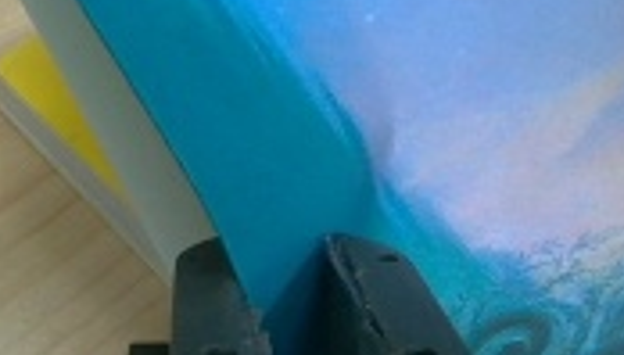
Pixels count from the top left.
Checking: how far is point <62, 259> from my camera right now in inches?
about 7.3 inches
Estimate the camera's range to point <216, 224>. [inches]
about 3.8 inches
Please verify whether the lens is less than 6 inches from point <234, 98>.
yes
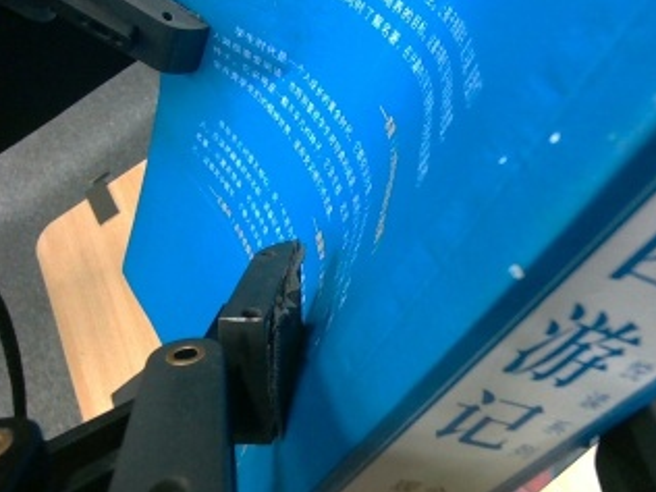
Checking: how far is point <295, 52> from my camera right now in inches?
about 5.1 inches
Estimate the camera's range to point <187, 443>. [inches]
about 2.1 inches
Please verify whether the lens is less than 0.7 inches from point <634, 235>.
no
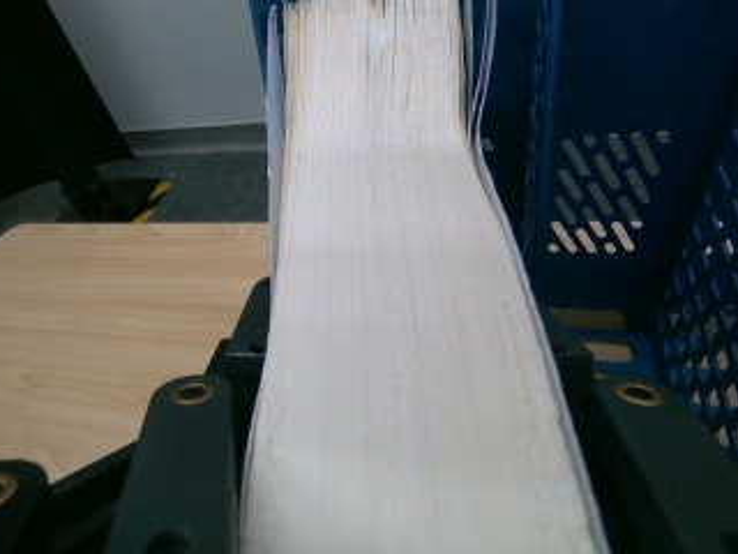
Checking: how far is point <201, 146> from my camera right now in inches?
about 66.8 inches
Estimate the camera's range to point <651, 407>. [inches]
about 2.7 inches
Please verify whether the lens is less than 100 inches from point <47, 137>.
yes
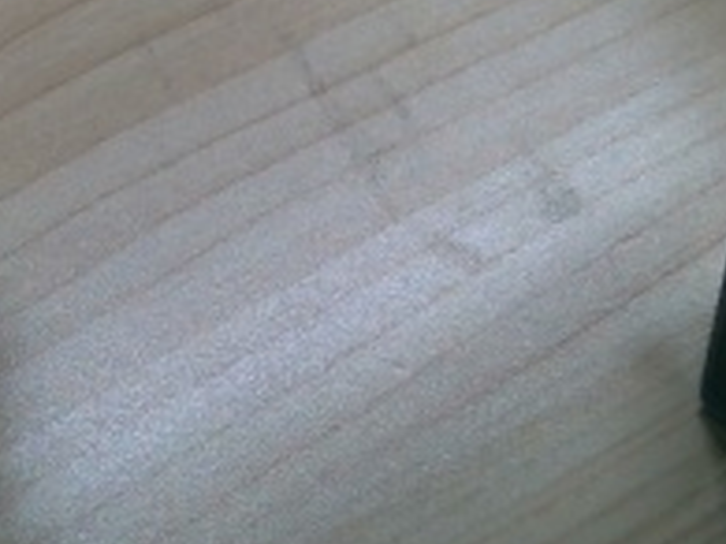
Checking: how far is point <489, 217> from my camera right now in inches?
about 4.4 inches
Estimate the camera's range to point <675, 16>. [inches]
about 5.0 inches
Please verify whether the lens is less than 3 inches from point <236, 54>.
no
